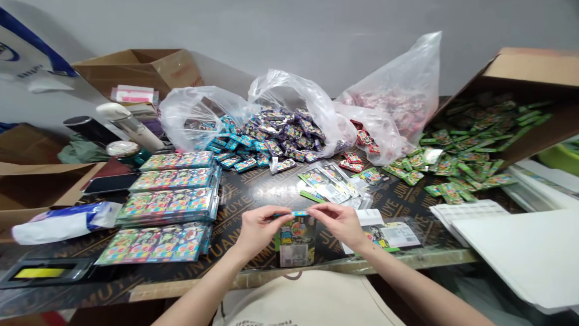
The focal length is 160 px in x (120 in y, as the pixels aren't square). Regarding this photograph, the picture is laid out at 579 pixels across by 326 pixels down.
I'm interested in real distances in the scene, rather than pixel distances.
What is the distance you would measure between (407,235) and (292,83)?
0.718 m

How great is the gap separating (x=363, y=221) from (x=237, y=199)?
0.386 metres

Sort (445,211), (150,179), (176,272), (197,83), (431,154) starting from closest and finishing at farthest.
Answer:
(176,272) < (150,179) < (445,211) < (431,154) < (197,83)

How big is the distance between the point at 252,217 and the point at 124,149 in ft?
1.753

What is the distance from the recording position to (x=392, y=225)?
0.445 metres

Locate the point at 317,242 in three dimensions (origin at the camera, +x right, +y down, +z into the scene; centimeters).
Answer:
(7.4, 27.6, 40.4)

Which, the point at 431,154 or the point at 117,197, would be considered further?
the point at 431,154

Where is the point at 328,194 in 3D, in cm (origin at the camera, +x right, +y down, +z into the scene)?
(12.7, 13.7, 50.9)

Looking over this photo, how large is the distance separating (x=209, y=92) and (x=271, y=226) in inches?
20.47

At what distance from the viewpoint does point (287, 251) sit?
0.333 m

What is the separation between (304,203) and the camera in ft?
1.626

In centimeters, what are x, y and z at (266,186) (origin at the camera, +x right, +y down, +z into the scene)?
(-7.8, 10.7, 53.5)

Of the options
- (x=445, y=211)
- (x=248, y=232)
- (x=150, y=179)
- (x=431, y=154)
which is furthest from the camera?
(x=431, y=154)

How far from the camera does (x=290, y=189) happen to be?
1.728 ft

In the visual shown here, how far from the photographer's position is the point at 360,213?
0.464m

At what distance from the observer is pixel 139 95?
61.5cm

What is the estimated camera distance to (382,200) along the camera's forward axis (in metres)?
0.509

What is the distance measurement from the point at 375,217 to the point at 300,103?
2.484 feet

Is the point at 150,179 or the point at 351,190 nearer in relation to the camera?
the point at 150,179

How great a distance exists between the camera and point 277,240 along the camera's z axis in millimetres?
324

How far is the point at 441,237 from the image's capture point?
1.418 ft

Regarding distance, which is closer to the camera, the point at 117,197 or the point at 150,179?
the point at 150,179

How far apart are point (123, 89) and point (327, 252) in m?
1.012
